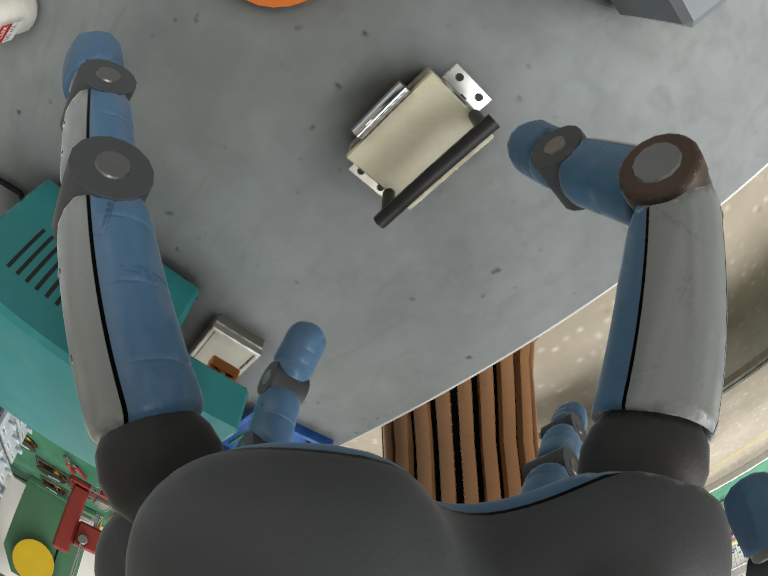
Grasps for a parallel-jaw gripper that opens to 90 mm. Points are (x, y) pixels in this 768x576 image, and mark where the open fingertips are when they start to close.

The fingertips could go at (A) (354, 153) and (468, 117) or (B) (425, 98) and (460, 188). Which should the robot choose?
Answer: B

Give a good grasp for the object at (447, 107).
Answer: [[363, 96], [453, 171]]

